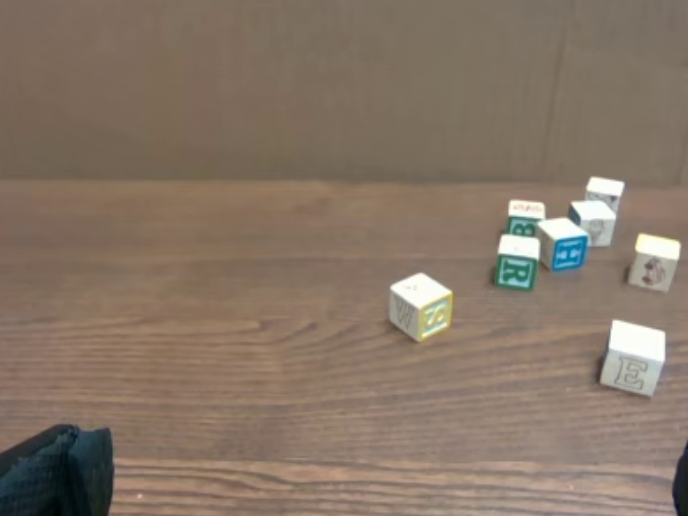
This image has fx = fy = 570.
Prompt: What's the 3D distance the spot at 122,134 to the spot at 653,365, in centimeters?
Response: approx. 59.1 centimeters

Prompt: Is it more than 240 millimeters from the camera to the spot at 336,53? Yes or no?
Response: yes

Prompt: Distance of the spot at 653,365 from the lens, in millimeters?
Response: approx. 319 millimeters

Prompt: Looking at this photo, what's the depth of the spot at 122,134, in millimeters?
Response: approx. 667 millimeters

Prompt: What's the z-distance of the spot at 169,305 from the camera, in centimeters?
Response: approx. 43.1 centimeters

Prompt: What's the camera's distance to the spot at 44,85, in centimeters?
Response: approx. 65.2 centimeters

